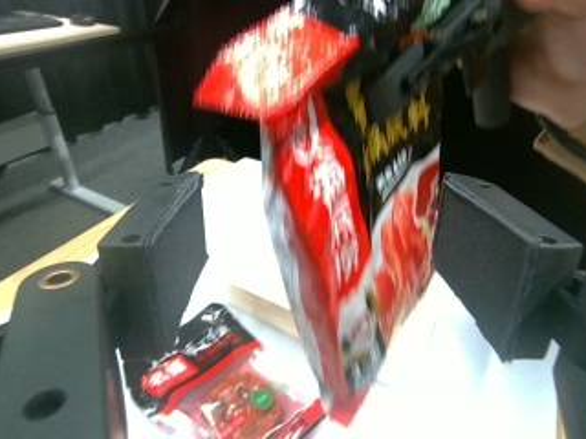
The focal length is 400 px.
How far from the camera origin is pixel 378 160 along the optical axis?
19.1cm

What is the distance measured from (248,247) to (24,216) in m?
1.636

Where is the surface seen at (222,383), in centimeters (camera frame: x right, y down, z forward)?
(-5.8, 13.6, 33.0)

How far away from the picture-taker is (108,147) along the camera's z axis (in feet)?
7.383

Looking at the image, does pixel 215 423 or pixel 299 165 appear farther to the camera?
pixel 215 423

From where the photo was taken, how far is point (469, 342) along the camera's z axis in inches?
15.21

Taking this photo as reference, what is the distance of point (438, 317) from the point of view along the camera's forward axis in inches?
16.21

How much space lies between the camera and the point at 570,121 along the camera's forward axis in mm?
280

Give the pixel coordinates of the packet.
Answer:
[339, 227]

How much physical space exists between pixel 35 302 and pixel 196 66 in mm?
1573

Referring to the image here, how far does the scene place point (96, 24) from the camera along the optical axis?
4.393 feet

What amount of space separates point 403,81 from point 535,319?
0.139 m

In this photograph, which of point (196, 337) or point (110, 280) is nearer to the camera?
point (110, 280)

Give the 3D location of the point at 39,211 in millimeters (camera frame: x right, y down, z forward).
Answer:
(-1109, -36, 1738)

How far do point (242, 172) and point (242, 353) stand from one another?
1.221 ft

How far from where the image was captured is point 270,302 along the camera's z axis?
1.206ft

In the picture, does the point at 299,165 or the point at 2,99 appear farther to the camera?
the point at 2,99

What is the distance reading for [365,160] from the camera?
0.181 m
